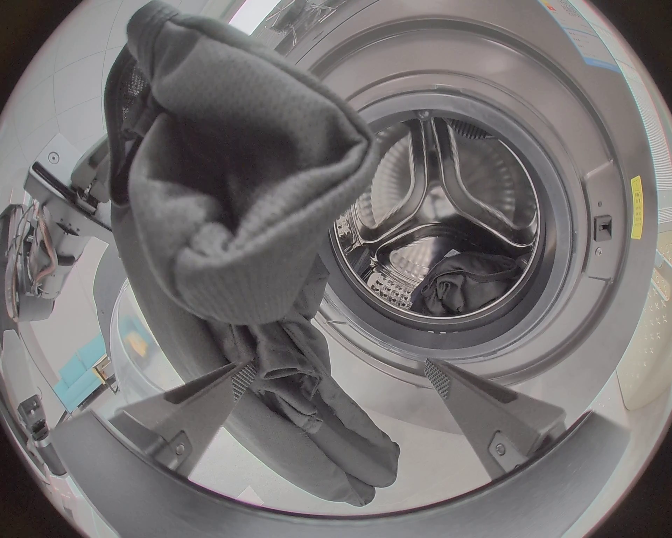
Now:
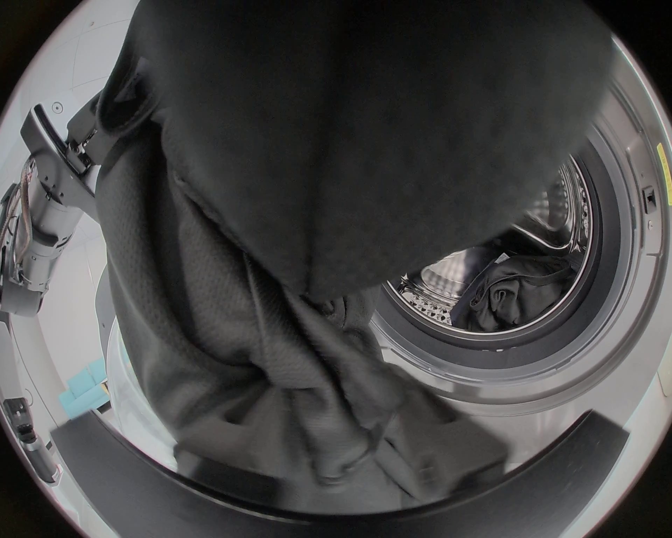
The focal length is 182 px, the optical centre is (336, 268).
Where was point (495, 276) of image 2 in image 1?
[443, 268]
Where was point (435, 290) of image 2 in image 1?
[403, 272]
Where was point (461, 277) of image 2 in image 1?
[428, 261]
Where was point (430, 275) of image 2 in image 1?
[399, 258]
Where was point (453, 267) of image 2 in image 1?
[422, 251]
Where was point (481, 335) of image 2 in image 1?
[427, 318]
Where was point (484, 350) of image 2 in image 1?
[429, 331]
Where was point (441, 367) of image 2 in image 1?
[386, 341]
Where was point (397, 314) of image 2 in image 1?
[355, 295]
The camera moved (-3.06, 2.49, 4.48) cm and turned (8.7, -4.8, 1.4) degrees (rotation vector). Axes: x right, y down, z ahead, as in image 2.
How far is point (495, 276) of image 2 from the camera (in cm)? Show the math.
Same point in image 1: (443, 268)
Lens distortion: too large to triangulate
Depth ~ 21.0 cm
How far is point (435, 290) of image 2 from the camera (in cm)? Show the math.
Same point in image 1: (403, 272)
Lens distortion: too large to triangulate
Depth ~ 46.8 cm
